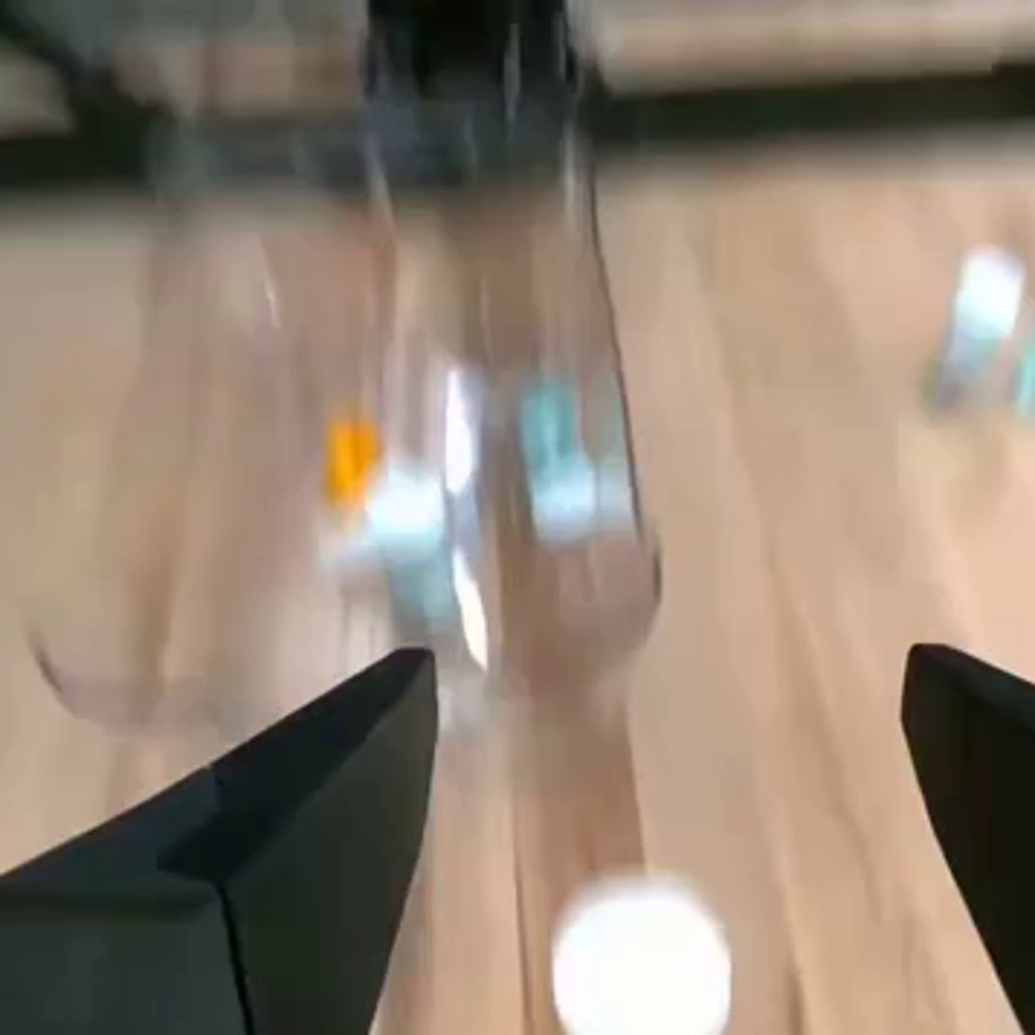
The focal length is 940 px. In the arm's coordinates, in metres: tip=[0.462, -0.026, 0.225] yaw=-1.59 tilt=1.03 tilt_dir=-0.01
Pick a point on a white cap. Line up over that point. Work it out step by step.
White cap: at (642, 946)
Going straight down, the gripper lands at: (644, 997)
Offset right in the picture ≈ 0.000 m
Offset up in the picture ≈ 0.012 m
Picture right, in the arm's axes = (cos(yaw), sin(yaw)) = (cos(-1.59), sin(-1.59)) = (-0.019, -1.000)
Picture up, in the arm's axes = (-sin(yaw), cos(yaw)) = (1.000, -0.019)
Move = offset right · picture right + offset up · picture up = 0.000 · (-0.019, -1.000) + 0.012 · (1.000, -0.019) = (0.012, 0.000) m
Target = tip + move = (0.462, -0.026) + (0.012, 0.000) = (0.474, -0.026) m
Length of the move = √(0.012² + 0.000²) = 0.012 m
Lined up before the move (within 0.02 m)? 0.012 < 0.02, so yes
